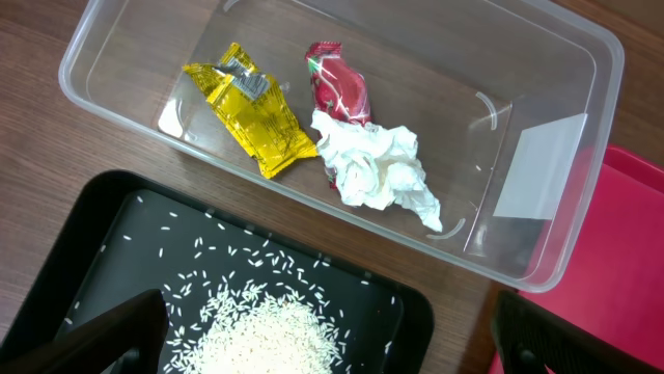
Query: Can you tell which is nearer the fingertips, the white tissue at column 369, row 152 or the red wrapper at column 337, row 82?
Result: The white tissue
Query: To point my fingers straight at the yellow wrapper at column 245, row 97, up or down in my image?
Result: Up
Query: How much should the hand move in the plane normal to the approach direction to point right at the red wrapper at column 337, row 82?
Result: 0.4 centimetres to the right / 3.1 centimetres up
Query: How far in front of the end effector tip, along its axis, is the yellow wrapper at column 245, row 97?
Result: 16.5 centimetres
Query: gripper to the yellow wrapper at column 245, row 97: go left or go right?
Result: Left
